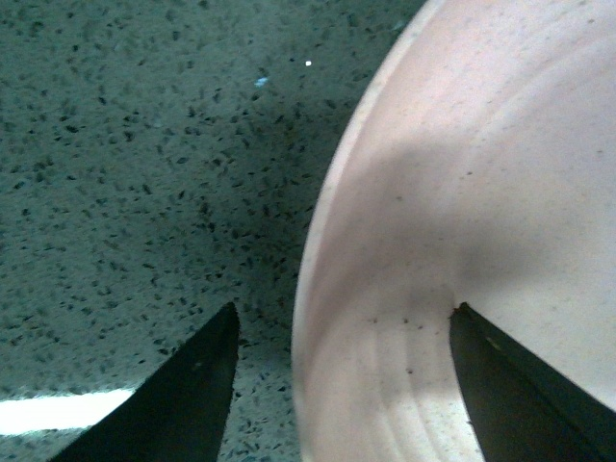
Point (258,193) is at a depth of 10.2 centimeters.
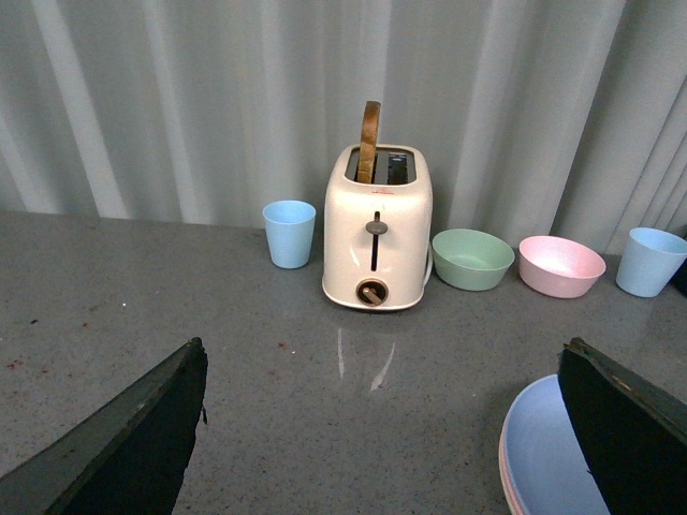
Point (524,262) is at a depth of 62.5 centimeters.
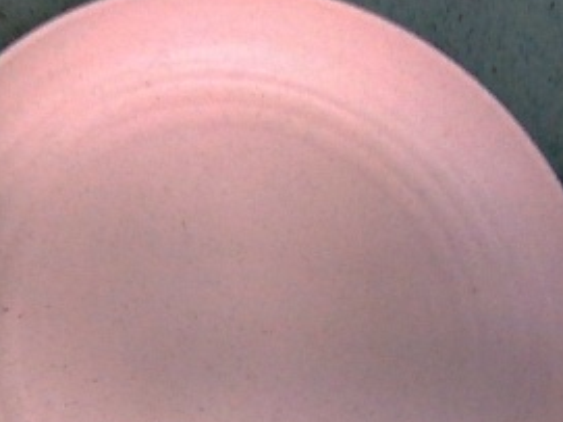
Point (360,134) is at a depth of 29.8 centimeters.
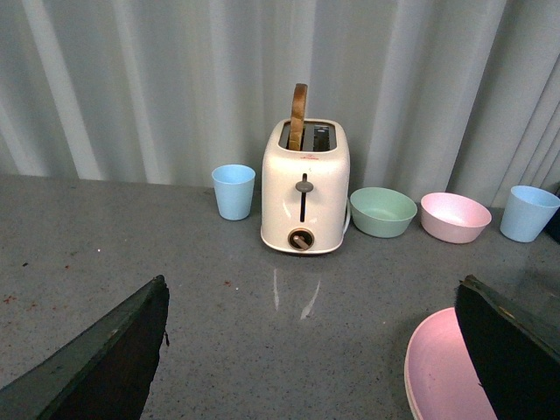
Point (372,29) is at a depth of 57.4 centimeters.
